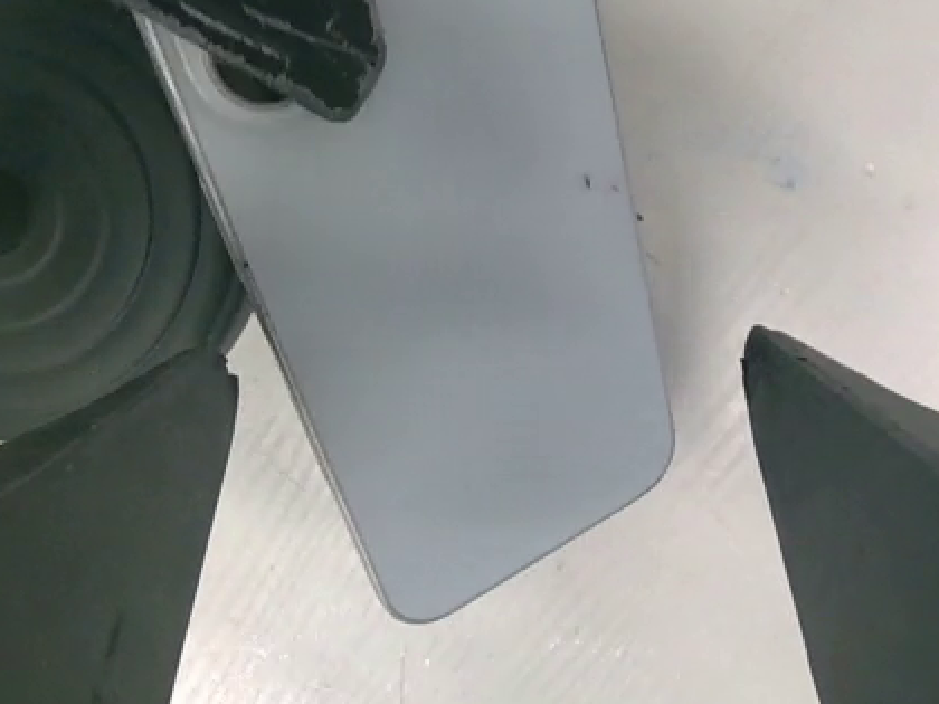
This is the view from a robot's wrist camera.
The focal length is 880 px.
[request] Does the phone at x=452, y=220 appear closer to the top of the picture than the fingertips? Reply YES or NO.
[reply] YES
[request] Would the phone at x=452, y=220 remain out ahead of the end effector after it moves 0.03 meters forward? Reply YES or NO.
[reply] NO
